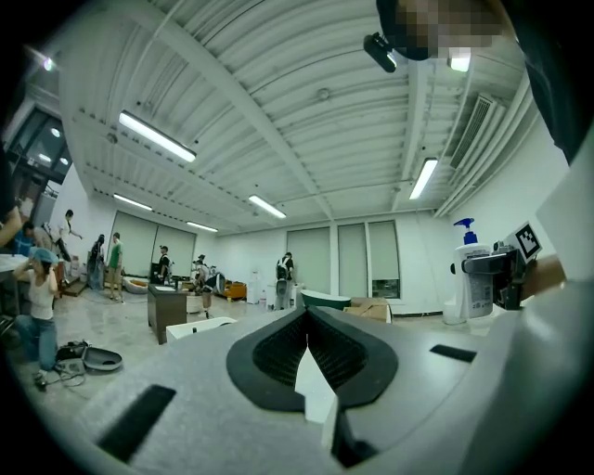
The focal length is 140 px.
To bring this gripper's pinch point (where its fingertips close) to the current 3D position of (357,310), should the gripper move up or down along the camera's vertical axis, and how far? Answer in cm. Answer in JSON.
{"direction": "down", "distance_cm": 127.7}

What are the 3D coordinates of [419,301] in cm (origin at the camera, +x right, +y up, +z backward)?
(295.6, -162.8, -272.5)

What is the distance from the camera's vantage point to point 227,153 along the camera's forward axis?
6.081ft

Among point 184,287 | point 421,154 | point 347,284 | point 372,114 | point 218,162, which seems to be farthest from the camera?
point 184,287

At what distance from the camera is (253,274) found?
4.566m

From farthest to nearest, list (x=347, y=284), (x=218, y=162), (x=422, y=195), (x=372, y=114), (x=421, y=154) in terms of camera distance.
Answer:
(x=347, y=284) → (x=422, y=195) → (x=218, y=162) → (x=421, y=154) → (x=372, y=114)

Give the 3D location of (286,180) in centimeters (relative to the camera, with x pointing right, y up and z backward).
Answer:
(-29.2, 110.8, -259.2)

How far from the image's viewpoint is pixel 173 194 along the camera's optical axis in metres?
2.820

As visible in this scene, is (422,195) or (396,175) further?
(422,195)

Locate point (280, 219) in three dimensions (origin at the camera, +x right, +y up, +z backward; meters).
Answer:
(-0.681, 0.598, -4.561)

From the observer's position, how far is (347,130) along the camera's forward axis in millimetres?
1478

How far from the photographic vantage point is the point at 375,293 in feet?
10.807

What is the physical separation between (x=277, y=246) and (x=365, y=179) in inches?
132.99

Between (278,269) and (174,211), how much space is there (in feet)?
13.462

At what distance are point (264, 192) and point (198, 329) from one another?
2.754 m

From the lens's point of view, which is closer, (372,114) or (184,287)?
(372,114)

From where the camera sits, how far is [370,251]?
11.571ft

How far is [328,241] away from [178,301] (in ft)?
12.211

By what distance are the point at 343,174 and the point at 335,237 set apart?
199.7 cm

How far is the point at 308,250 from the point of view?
14.133 ft

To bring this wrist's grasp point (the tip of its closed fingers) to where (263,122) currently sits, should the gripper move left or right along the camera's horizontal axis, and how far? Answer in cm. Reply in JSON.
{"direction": "left", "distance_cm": 44.3}

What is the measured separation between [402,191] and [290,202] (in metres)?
2.656

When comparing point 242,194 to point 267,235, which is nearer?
point 242,194

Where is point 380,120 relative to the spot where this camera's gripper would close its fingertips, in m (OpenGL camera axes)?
(0.931, 1.460, -1.139)

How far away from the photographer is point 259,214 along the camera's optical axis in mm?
3859

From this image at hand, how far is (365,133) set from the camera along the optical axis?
1478 mm

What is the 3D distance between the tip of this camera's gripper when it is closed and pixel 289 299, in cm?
373.7
